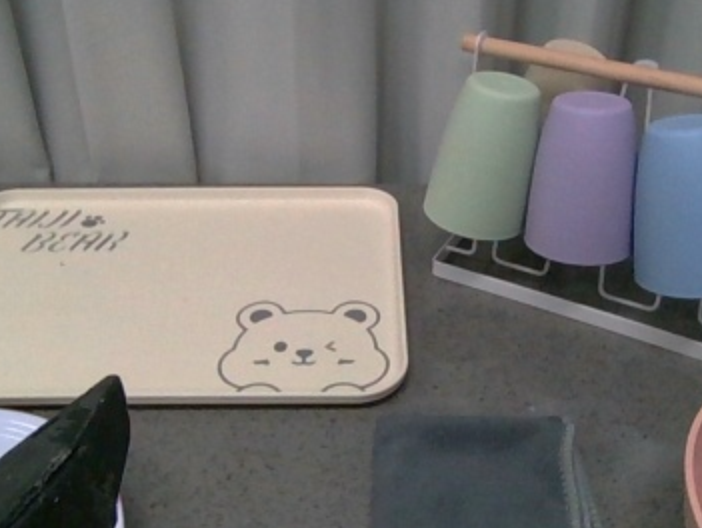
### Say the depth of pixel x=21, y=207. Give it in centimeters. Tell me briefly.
The distance between the lens and pixel x=21, y=207 is 74.7 centimeters.

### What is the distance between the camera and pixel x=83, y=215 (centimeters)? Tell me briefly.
The camera is separated from pixel x=83, y=215 by 73.5 centimeters.

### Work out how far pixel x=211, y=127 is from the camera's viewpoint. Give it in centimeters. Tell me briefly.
Pixel x=211, y=127 has a depth from the camera of 74.9 centimeters.

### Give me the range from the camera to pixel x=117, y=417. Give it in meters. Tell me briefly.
Along the camera's viewing axis, pixel x=117, y=417 is 0.098 meters out.

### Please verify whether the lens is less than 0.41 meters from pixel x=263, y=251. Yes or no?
no

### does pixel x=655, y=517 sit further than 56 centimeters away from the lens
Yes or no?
no

